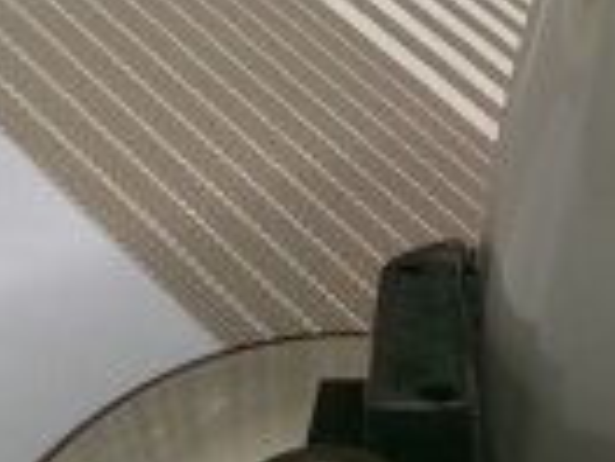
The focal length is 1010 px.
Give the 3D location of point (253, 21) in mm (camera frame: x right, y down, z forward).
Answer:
(-17, -73, 360)

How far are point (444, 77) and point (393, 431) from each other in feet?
1.019

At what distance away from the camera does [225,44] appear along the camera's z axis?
344 millimetres

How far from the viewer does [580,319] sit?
70mm

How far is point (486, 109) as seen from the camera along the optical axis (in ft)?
1.218

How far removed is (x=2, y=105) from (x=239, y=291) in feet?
0.277

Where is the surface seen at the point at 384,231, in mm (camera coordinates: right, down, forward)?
(24, 0, 304)

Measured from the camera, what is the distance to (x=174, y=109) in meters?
0.311

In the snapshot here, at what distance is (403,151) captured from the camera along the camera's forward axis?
0.335 metres

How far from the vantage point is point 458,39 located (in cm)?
40.1

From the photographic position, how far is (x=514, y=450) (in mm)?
79

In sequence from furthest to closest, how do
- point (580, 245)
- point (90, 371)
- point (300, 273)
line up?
point (300, 273), point (90, 371), point (580, 245)

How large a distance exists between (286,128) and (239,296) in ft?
0.253

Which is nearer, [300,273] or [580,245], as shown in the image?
[580,245]

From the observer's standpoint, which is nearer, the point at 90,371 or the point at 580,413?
the point at 580,413

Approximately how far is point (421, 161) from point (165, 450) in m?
0.171

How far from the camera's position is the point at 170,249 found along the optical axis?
0.269 metres

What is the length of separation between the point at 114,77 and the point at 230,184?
5.1 centimetres

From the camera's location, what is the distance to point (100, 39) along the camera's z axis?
12.73 inches

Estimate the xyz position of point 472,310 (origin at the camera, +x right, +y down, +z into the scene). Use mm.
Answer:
(17, 8, 98)

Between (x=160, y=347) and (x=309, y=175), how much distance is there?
0.086 metres

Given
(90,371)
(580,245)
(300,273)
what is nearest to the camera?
(580,245)
